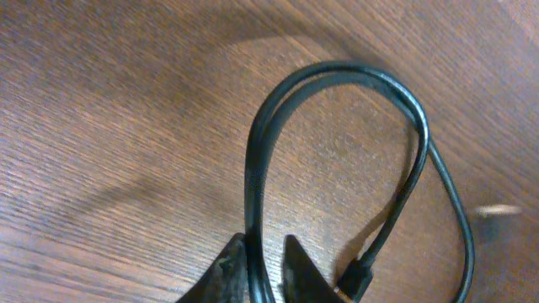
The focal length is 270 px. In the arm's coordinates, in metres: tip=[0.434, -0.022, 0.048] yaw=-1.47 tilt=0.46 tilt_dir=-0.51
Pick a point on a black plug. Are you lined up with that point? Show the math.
Black plug: pixel (356, 278)
Going straight down, the gripper lands at: (239, 204)
Error right in the image ≈ 0.071 m
Error up in the image ≈ -0.050 m
Image right, in the arm's axes = (cos(yaw), sin(yaw)) = (cos(-1.47), sin(-1.47)) = (0.101, -0.995)
Image up, in the arm's axes = (-sin(yaw), cos(yaw)) = (0.995, 0.101)
Move = error right × image right + error up × image up = 0.071 × (0.101, -0.995) + (-0.050) × (0.995, 0.101) = (-0.043, -0.076) m
New position = tip + move = (0.434, -0.022) + (-0.043, -0.076) = (0.391, -0.098) m
Length of the move = √((-0.043)² + (-0.076)²) = 0.087 m
Lined up (within 0.02 m)? 0.087 ≥ 0.02, so no
